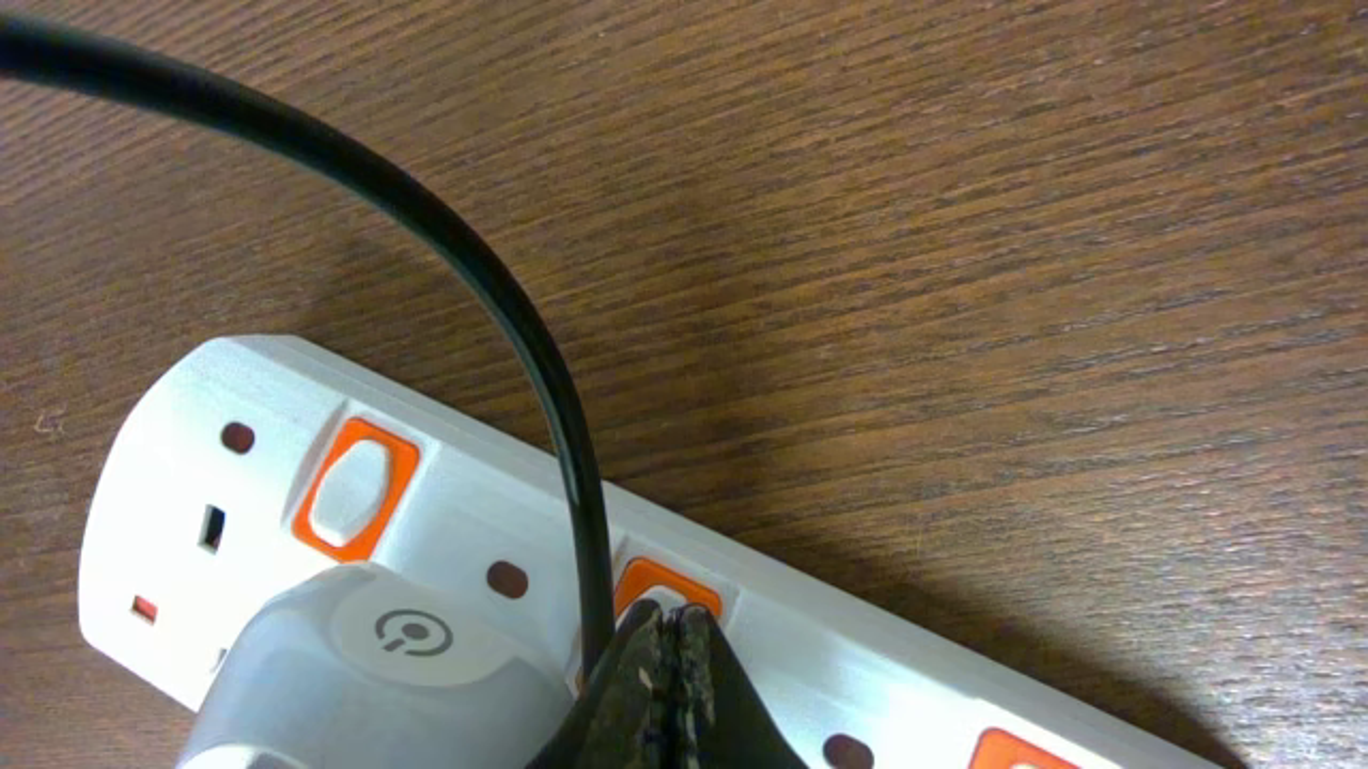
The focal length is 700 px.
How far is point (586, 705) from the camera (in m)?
0.065
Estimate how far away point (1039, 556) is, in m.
0.108
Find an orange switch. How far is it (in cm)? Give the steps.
Pixel: (368, 468)
Edge pixels: (325, 551), (386, 431)
Apparent size = sqrt((386 - 325)^2 + (551 - 431)^2) = 135 px
Actual size: about 2.1 cm
Distance = focal length * actual size / apparent size = 700 * 2.1 / 135 = 10.9 cm
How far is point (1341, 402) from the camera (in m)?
0.096
